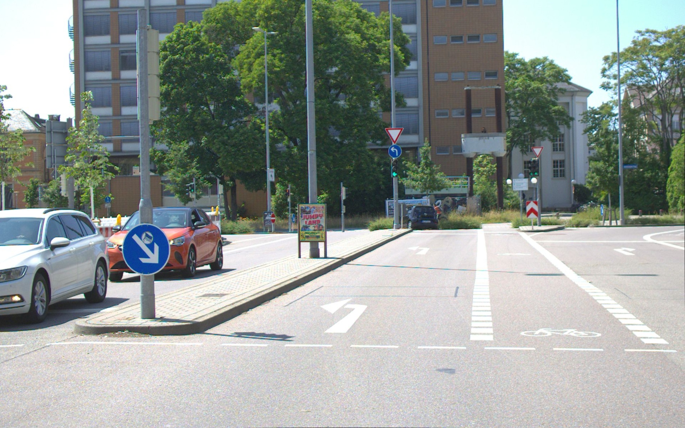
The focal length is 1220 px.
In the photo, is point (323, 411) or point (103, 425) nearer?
point (103, 425)

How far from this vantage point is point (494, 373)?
35.7 feet

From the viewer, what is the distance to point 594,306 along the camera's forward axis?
1726 centimetres

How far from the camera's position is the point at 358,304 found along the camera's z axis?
17.7 meters

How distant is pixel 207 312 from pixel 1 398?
5.63 meters

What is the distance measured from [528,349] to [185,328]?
3844 millimetres

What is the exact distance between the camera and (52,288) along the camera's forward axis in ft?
52.2

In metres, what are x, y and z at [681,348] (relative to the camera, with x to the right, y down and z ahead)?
(3.55, 1.43, 12.68)

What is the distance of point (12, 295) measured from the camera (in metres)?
15.2

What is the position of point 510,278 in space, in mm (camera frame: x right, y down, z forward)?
(3282, 1309, 23547)

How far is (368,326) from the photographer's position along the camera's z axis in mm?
14667

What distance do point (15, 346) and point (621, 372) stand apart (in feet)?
21.0

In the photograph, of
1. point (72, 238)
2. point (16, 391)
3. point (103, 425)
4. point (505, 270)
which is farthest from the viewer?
point (505, 270)

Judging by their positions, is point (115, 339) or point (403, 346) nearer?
point (403, 346)

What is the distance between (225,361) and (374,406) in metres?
2.82

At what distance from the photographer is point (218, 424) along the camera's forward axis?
8.46m

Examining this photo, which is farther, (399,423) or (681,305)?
(681,305)

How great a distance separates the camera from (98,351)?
1234 cm

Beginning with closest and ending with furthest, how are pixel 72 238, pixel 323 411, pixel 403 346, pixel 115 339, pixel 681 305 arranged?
pixel 323 411 → pixel 403 346 → pixel 115 339 → pixel 72 238 → pixel 681 305

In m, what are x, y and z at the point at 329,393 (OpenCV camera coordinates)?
(-0.08, 1.46, 9.76)

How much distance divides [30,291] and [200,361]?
452 centimetres

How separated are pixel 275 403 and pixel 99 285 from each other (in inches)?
355

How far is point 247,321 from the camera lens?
15.3 m
